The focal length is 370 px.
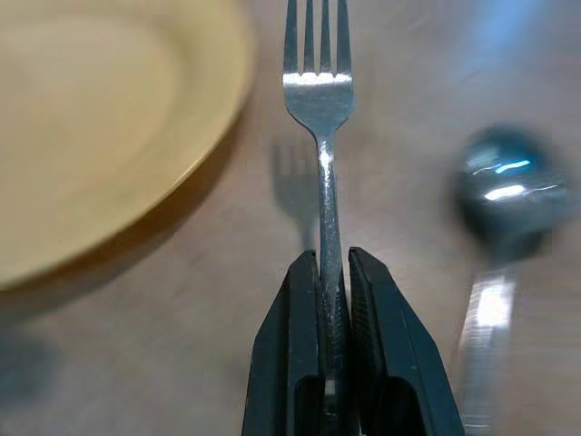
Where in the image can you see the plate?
(100, 118)

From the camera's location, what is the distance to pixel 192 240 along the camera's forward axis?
13.3 centimetres

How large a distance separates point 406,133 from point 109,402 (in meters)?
0.141

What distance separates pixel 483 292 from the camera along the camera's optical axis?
0.118m

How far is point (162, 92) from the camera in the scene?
0.538ft

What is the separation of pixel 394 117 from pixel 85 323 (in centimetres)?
13.9

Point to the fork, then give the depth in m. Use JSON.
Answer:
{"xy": [320, 90], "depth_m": 0.125}

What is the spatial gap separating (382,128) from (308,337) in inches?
4.26

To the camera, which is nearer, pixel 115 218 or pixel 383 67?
pixel 115 218

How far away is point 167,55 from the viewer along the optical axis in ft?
0.577

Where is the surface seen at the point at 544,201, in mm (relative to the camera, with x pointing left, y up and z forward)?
(-91, 4, 131)

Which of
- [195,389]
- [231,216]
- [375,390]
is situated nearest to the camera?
[375,390]

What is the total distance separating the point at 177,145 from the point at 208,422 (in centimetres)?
9.3

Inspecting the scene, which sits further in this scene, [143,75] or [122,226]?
[143,75]

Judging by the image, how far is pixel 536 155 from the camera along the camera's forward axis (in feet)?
0.460

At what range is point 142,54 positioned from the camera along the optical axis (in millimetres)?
179

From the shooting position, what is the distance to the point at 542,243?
12.6 cm

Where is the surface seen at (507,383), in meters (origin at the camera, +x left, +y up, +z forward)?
(-0.061, -0.048, 0.103)

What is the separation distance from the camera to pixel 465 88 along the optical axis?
16.5cm
